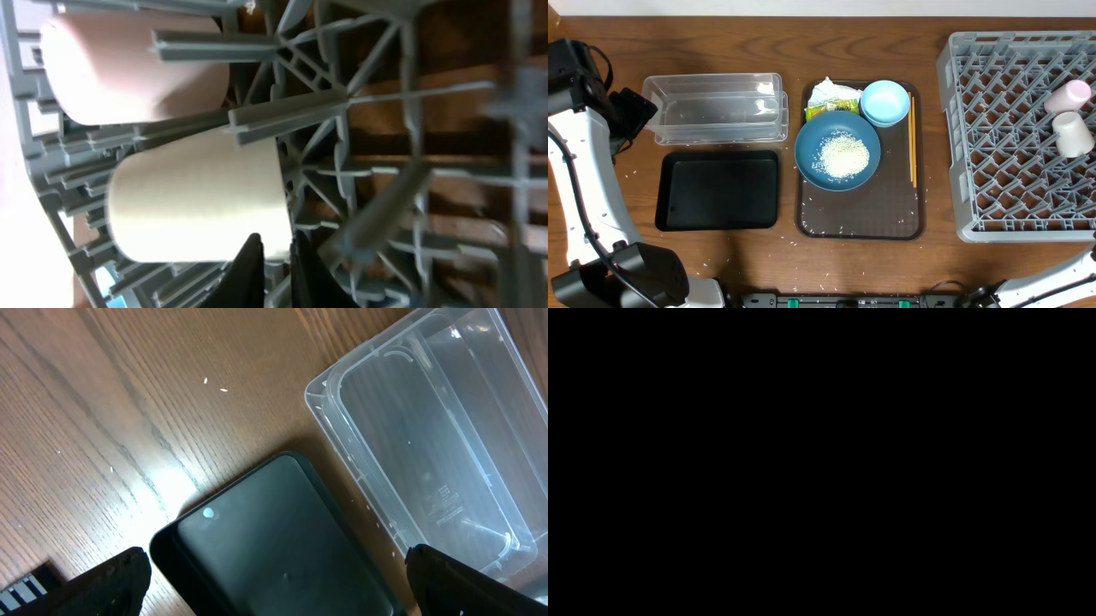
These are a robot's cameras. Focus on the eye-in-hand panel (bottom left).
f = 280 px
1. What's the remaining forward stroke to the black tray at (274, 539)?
18.3 cm
